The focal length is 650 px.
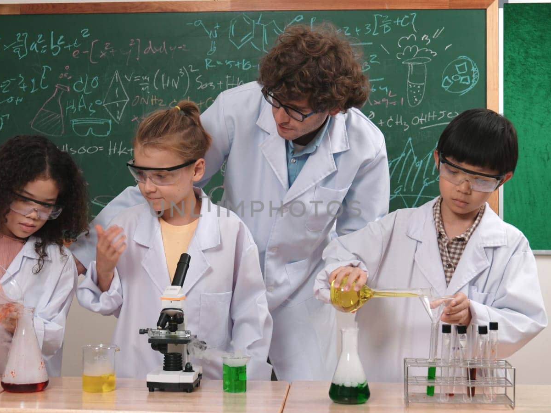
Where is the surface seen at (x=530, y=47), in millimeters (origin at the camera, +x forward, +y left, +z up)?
(3365, -1293, 805)

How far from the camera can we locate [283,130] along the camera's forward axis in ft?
7.23

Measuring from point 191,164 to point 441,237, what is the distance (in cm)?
86

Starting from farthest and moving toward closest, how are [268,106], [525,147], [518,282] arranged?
[525,147] → [268,106] → [518,282]

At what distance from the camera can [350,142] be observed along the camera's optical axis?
8.00 feet

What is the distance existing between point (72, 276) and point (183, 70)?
1621mm

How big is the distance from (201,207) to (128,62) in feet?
5.05

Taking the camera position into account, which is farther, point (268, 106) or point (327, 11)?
point (327, 11)

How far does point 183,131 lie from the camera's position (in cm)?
219

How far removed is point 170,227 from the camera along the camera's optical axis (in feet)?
7.35

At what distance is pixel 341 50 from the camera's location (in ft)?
7.24

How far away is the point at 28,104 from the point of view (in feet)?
11.5

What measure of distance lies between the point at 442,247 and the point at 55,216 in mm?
1266

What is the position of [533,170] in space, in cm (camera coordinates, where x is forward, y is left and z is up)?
(340, -132, 19)

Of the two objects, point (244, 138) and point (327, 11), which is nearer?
point (244, 138)

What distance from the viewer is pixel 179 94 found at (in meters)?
3.48

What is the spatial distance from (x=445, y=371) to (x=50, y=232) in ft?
4.48

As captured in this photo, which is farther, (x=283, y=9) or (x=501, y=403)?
(x=283, y=9)

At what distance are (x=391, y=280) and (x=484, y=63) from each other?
168cm

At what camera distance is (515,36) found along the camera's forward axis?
11.1 feet

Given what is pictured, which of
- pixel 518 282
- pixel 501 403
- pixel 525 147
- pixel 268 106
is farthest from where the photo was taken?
pixel 525 147

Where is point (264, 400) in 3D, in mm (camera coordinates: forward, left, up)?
(1671, 29, -495)

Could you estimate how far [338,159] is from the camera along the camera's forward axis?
2423mm
